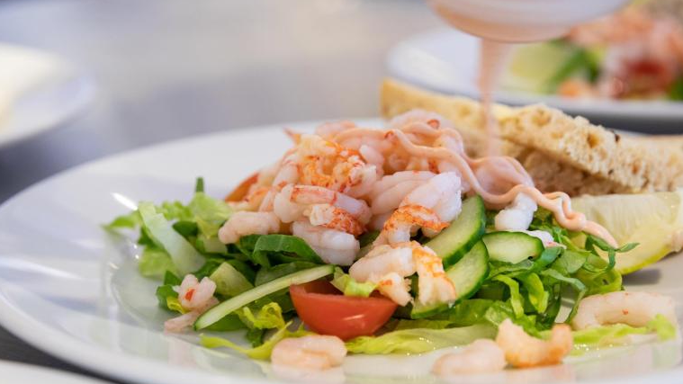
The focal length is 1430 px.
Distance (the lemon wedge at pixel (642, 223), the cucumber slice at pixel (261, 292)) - 0.141 m
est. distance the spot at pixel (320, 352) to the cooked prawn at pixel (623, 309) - 0.099 m
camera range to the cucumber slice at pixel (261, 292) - 0.467 m
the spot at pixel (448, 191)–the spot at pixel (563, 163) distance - 0.083 m
